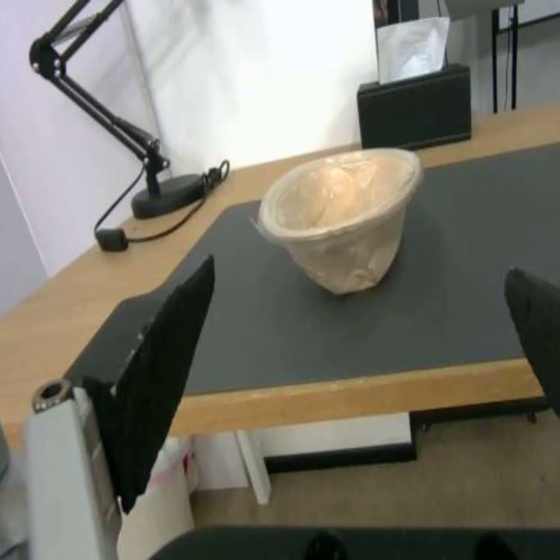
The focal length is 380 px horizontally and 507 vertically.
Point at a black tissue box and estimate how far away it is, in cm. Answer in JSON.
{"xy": [421, 111], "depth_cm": 67.2}
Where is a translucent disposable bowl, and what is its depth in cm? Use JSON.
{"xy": [336, 204], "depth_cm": 42.2}
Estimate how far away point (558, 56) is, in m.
2.59
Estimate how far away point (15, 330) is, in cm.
44.2
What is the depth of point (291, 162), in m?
0.82
